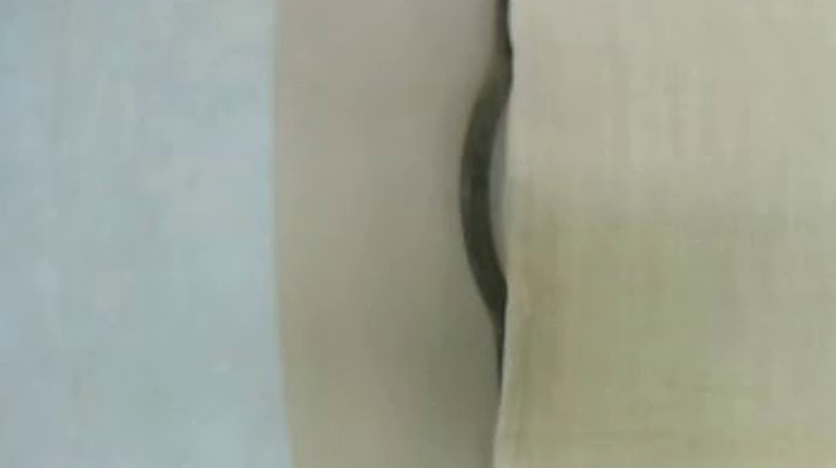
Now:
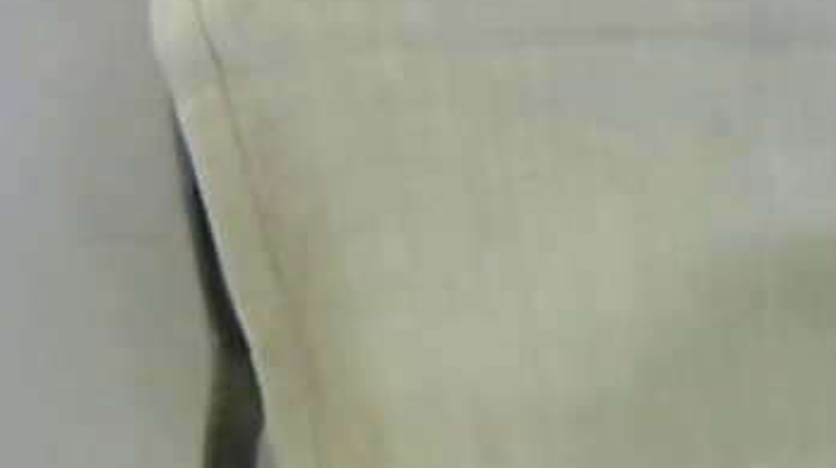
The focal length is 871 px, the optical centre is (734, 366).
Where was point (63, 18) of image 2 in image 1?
out of view
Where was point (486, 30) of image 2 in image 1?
out of view
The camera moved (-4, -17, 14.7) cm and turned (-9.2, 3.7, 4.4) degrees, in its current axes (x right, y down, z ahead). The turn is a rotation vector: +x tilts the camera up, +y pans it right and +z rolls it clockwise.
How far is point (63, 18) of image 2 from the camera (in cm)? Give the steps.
Match in image 1: out of view, so can't triangulate
Estimated depth ~ 13.1 cm
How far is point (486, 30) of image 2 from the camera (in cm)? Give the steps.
Match in image 1: out of view, so can't triangulate
Estimated depth ~ 15.7 cm
